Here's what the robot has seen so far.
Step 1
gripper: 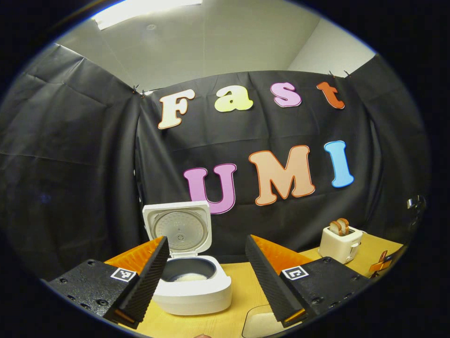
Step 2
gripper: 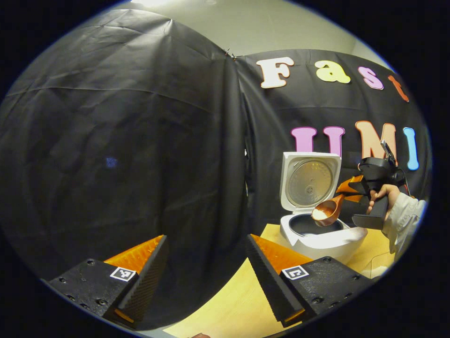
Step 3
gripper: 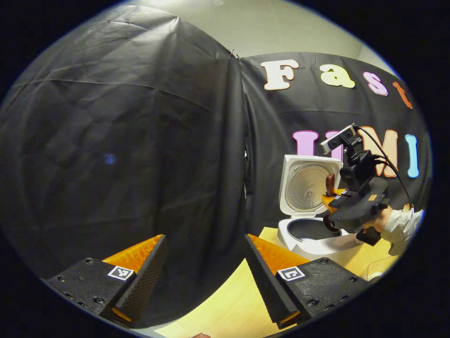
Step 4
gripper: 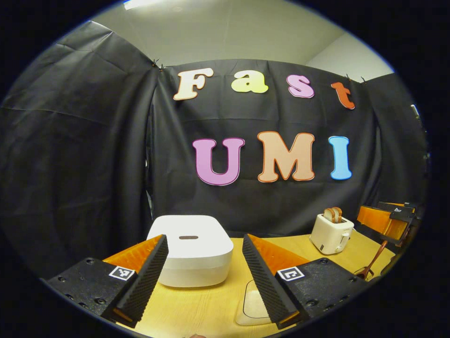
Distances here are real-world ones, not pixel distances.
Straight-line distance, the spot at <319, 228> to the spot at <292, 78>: 96.3 centimeters.
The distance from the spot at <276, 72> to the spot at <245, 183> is 84.1 centimeters.
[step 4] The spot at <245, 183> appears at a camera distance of 79.3 centimeters.
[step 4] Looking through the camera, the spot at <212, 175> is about 82.1 centimeters away.
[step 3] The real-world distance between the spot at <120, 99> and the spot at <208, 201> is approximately 53.7 centimeters.
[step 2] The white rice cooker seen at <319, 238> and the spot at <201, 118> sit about 60.1 centimeters from each other.
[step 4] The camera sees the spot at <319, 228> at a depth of 52.5 centimeters.
